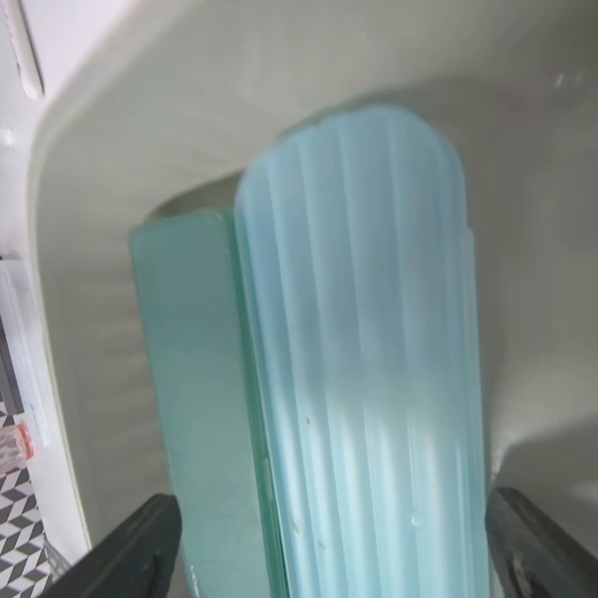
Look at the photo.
how far ahead along the gripper direction is the storage box near column 118, row 130
Use a full sentence. Measured along the approach axis, the fingertips are short of the storage box near column 118, row 130 by 0.049 metres.
how far to strafe and how far to raise or lower to aim at the storage box near column 118, row 130
Use a full sentence. The in-plane displacement between the gripper axis and the storage box near column 118, row 130 amounts to 0.060 metres left and 0.088 metres up.
